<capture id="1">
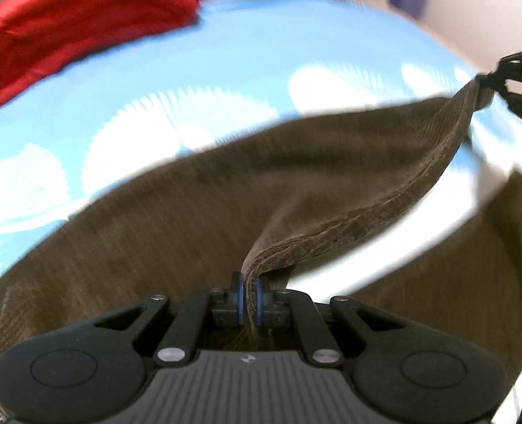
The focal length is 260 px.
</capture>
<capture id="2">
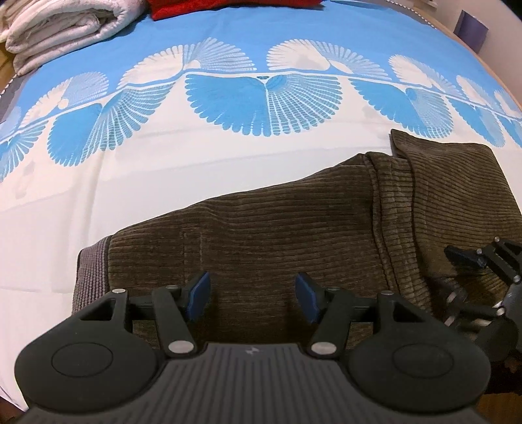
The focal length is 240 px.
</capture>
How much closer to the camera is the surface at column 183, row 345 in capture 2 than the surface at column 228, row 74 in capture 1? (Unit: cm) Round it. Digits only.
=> 34
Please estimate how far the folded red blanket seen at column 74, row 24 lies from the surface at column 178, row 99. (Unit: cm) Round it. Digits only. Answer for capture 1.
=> 38
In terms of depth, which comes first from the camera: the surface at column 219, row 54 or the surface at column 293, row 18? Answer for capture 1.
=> surface at column 219, row 54
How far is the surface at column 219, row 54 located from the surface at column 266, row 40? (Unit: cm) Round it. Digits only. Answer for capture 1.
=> 12
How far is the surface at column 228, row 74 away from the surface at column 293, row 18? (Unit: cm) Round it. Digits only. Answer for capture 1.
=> 38
